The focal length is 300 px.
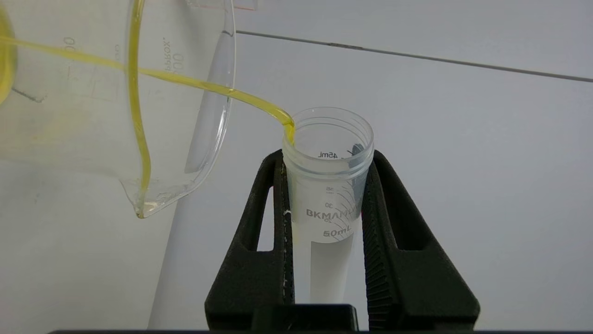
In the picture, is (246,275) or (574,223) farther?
(574,223)

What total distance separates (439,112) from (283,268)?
13.93 inches

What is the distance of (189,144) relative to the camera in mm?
366

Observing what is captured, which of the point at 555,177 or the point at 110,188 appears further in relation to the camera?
the point at 555,177

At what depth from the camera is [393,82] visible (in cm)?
39.5

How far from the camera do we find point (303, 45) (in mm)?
407

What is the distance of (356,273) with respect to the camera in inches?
14.14

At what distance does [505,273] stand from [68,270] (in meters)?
0.426

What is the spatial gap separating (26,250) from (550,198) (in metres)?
0.501

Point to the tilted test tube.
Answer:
[327, 172]

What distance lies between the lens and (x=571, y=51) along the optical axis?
39.9 cm

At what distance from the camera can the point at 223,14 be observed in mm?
412

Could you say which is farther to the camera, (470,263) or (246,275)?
(470,263)

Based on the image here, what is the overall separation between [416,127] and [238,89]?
0.234 meters

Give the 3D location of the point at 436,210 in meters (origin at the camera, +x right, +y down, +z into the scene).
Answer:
(0.167, 0.048, 0.364)

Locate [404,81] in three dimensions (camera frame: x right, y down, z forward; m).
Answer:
(0.138, -0.117, 0.395)

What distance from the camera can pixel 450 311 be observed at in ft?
0.293

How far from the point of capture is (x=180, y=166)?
13.72 inches
